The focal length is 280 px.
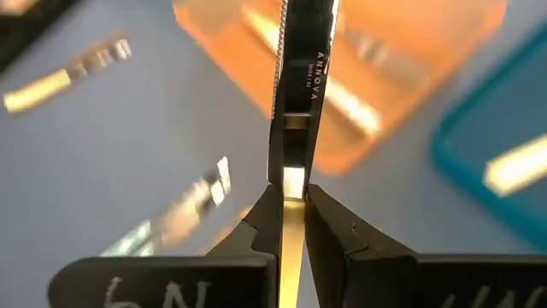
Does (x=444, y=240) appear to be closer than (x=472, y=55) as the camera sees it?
Yes

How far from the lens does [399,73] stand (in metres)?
0.28

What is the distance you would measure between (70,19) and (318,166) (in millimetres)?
487

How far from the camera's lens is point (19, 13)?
443 mm

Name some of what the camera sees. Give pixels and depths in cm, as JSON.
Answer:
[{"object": "held knife", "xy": [294, 111], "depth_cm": 8.7}]

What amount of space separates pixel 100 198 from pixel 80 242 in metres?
0.06

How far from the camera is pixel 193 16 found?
312 millimetres

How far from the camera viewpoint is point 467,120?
0.804 ft

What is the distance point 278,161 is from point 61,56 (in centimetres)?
50.6

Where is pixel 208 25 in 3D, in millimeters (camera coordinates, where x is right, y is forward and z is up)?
(-76, 332, 151)

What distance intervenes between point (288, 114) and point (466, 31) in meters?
0.24

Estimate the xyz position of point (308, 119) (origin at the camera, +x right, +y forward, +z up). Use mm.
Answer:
(12, 88, 10)

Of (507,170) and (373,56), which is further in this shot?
(373,56)

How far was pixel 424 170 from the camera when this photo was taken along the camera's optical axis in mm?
246

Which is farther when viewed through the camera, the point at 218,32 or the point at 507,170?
the point at 218,32

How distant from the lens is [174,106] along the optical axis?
0.35 meters

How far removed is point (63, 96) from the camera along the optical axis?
1.351 feet

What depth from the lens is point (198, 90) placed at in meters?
0.34
